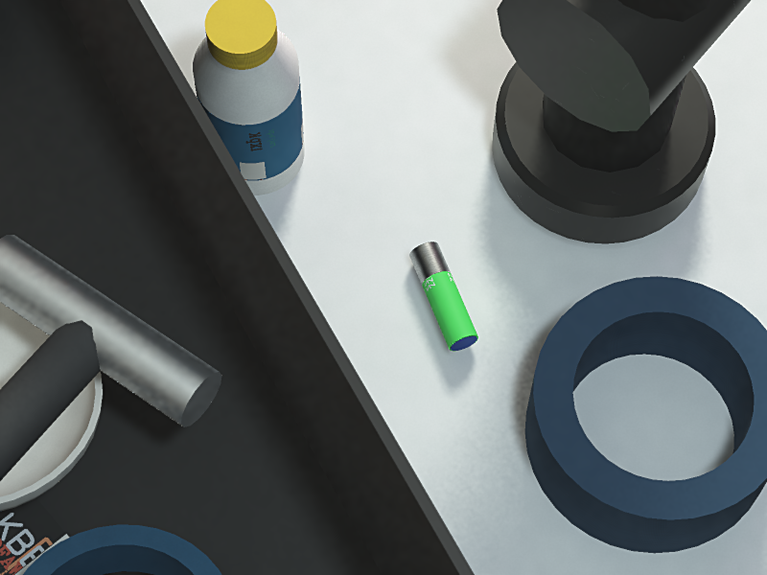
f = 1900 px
Give me the range from the camera to the bottle at column 252, row 92. 81 cm.
Camera distance of the battery at column 443, row 296? 85 cm.
distance from camera to point column 149, row 69? 76 cm.
Please tell me the depth of point column 217, row 475 as seen from the camera. 83 cm.
In the actual world, the battery at column 443, row 296 is how far from point column 681, row 35? 17 cm.
